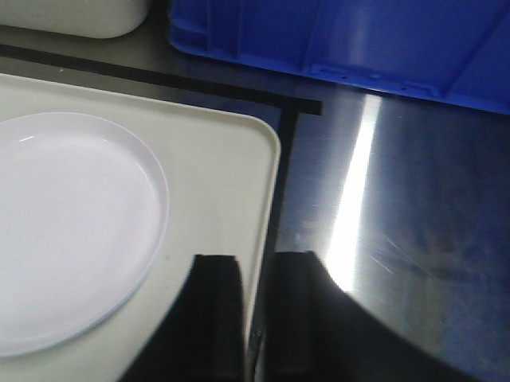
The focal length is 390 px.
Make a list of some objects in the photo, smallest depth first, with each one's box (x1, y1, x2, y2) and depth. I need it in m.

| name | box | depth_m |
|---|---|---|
| white plate | [0, 113, 168, 356] | 0.302 |
| blue plastic bin | [168, 0, 510, 114] | 0.339 |
| white plastic container | [0, 0, 151, 38] | 0.373 |

